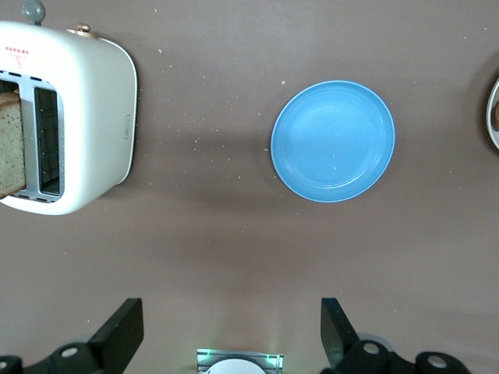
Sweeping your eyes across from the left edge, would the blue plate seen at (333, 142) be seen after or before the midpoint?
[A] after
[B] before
A
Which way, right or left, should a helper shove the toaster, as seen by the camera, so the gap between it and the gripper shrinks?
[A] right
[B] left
A
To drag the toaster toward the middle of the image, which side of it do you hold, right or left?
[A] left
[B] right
B
